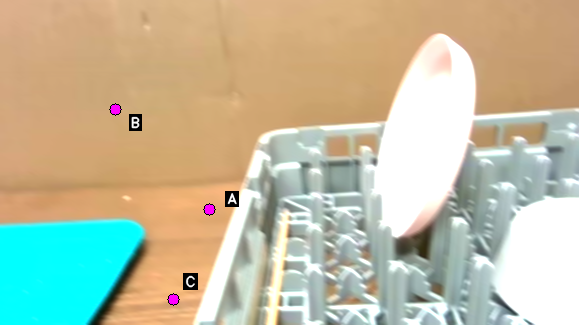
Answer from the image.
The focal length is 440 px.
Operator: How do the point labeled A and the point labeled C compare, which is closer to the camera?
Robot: the point labeled C
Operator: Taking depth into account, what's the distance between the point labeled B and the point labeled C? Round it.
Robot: 13 in
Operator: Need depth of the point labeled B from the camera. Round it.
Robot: 25 in
